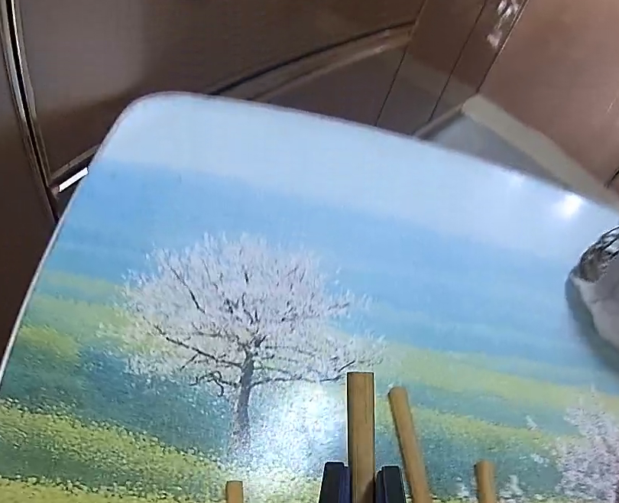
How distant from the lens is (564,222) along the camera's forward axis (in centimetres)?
34.1

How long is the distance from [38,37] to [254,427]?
0.847 feet

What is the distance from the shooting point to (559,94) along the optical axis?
1.06 meters

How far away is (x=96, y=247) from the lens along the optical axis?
243mm

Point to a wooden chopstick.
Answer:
(361, 445)

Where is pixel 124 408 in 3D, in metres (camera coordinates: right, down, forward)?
(-0.085, 0.066, 0.192)

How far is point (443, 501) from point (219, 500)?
10.3 cm

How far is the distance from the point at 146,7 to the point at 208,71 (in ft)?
0.34

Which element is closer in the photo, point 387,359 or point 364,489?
point 364,489

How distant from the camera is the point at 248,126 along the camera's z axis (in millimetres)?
328

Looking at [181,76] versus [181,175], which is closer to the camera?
[181,175]

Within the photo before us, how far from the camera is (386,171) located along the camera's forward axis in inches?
12.82

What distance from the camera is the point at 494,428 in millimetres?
218

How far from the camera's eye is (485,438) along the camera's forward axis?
21.3cm

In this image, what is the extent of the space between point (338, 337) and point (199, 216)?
0.11 metres

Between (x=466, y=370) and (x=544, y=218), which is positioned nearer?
(x=466, y=370)

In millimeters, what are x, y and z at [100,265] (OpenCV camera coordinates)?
(-112, 3, 236)

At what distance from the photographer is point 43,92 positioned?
0.854 ft
